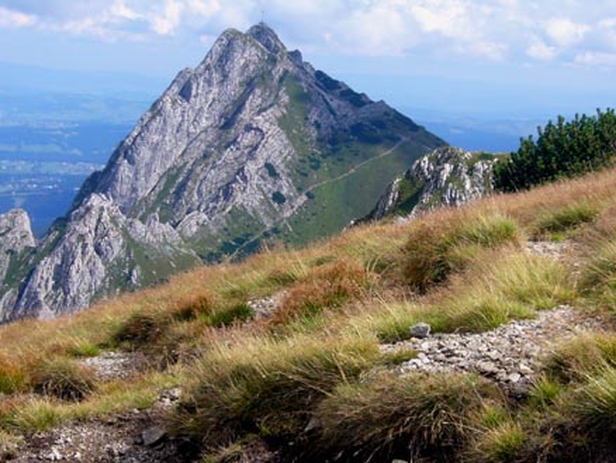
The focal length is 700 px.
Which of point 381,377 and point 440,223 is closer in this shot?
point 381,377

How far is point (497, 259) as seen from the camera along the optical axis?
33.4ft

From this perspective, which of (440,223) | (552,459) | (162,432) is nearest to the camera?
(552,459)

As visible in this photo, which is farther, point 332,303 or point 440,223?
point 440,223

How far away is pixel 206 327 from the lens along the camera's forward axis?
11956 mm

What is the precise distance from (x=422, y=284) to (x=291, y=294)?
2152mm

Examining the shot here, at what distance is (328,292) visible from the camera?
36.9 feet

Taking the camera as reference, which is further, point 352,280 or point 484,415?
point 352,280

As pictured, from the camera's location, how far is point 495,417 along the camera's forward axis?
579 centimetres

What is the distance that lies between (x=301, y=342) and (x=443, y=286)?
3.45m

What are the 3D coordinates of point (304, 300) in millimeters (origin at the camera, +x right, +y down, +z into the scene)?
(-49, 1089, 11073)

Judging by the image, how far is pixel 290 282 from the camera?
1397 centimetres

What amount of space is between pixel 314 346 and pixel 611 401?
10.8 ft

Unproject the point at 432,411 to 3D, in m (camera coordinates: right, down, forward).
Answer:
(1.10, 1.59, 6.11)

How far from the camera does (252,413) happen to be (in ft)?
24.2

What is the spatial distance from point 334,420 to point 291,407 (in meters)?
0.80

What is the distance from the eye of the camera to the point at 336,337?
7.95 meters

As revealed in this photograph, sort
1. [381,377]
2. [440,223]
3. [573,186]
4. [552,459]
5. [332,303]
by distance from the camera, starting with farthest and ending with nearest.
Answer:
[573,186] > [440,223] > [332,303] > [381,377] > [552,459]

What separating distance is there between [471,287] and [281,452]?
11.7ft

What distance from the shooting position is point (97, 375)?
1155 centimetres

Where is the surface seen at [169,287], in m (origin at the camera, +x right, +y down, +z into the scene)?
(-3.30, 1.35, 17.01)

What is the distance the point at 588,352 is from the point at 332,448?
2507mm

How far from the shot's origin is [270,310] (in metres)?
12.3
